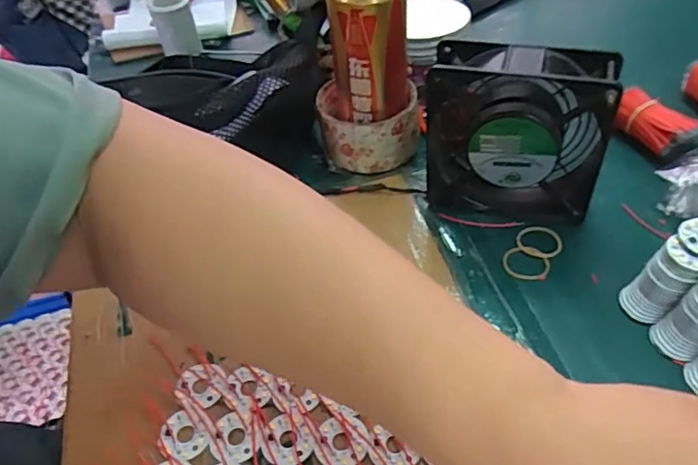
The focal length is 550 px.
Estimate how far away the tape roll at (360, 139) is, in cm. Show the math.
Edge pixels: (319, 127), (420, 127)
Real size ≈ 8.5 cm
Size in the image = 420 − 319 = 101 px
Depth = focal length × real size / size in the image = 550 × 8.5 / 101 = 46.3 cm
